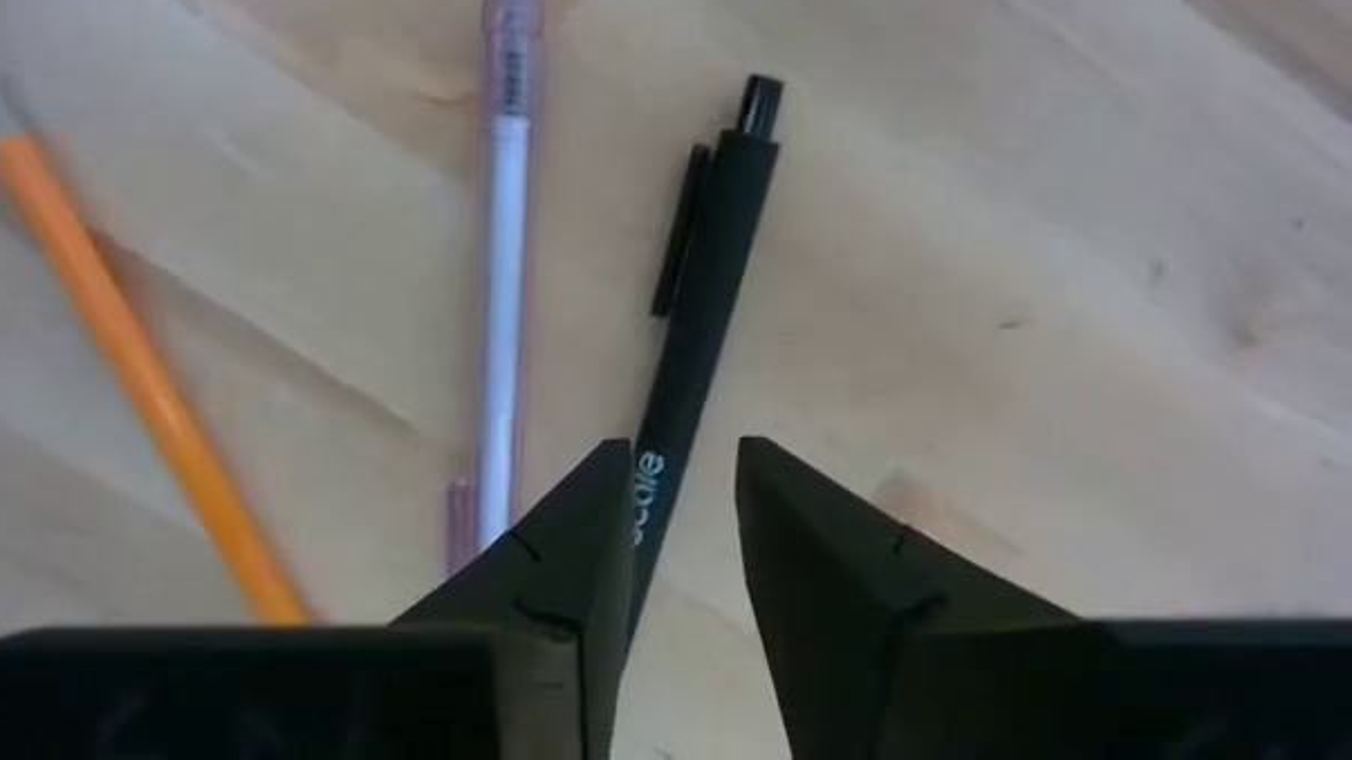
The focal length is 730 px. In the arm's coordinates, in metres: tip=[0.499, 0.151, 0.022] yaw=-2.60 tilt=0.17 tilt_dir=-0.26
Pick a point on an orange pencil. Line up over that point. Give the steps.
Orange pencil: pixel (23, 169)
Spot straight below the gripper: (710, 431)
Offset right in the picture ~ -0.142 m
Offset up in the picture ~ 0.046 m
Picture right, in the arm's axes = (cos(yaw), sin(yaw)) = (cos(-2.60), sin(-2.60)) = (-0.857, -0.516)
Picture up, in the arm's axes = (-sin(yaw), cos(yaw)) = (0.516, -0.857)
Move = offset right * picture right + offset up * picture up = -0.142 * (-0.857, -0.516) + 0.046 * (0.516, -0.857) = (0.145, 0.034) m
Target = tip + move = (0.499, 0.151) + (0.145, 0.034) = (0.644, 0.185) m
Length of the move = sqrt(0.145**2 + 0.034**2) = 0.149 m
Lined up before the move (within 0.02 m)? 0.149 >= 0.02, so no
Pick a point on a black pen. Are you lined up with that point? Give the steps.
Black pen: pixel (727, 178)
Spot straight below the gripper: (710, 431)
Offset right in the picture ~ 0.002 m
Offset up in the picture ~ 0.043 m
Picture right, in the arm's axes = (cos(yaw), sin(yaw)) = (cos(-2.60), sin(-2.60)) = (-0.857, -0.516)
Picture up, in the arm's axes = (-sin(yaw), cos(yaw)) = (0.516, -0.857)
Move = offset right * picture right + offset up * picture up = 0.002 * (-0.857, -0.516) + 0.043 * (0.516, -0.857) = (0.020, -0.038) m
Target = tip + move = (0.499, 0.151) + (0.020, -0.038) = (0.519, 0.113) m
Length of the move = sqrt(0.020**2 + (-0.038)**2) = 0.043 m
Lined up (within 0.02 m)? 0.043 >= 0.02, so no
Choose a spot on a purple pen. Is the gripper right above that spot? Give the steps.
Purple pen: pixel (512, 21)
Spot straight below the gripper: (710, 431)
Offset right in the picture ~ -0.036 m
Offset up in the picture ~ 0.071 m
Picture right, in the arm's axes = (cos(yaw), sin(yaw)) = (cos(-2.60), sin(-2.60)) = (-0.857, -0.516)
Picture up, in the arm's axes = (-sin(yaw), cos(yaw)) = (0.516, -0.857)
Move = offset right * picture right + offset up * picture up = -0.036 * (-0.857, -0.516) + 0.071 * (0.516, -0.857) = (0.067, -0.042) m
Target = tip + move = (0.499, 0.151) + (0.067, -0.042) = (0.566, 0.109) m
Length of the move = sqrt(0.067**2 + (-0.042)**2) = 0.079 m
Lined up (within 0.02 m)? 0.079 >= 0.02, so no
